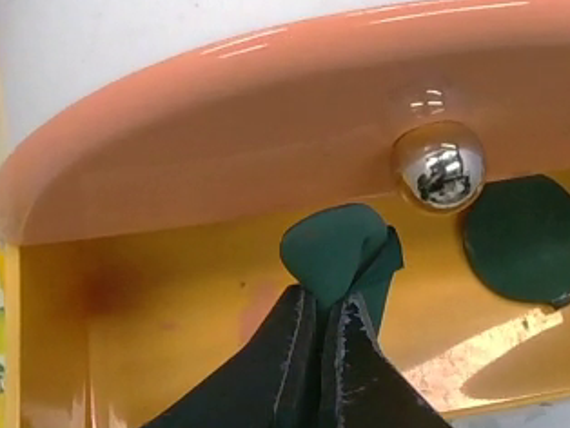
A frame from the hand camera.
Estimate how far from the lens the dark green disc located at (338,249) is. [metres] Return JSON. -> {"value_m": 0.138}
Looking at this photo, what's the depth of the spot at (69,144)? [metres] Return JSON. -> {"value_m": 0.149}
what is distance between the spot at (511,374) and the chrome knob located at (438,165)
[metres] Return JSON. -> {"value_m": 0.132}
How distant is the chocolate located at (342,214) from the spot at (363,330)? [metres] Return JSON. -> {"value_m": null}
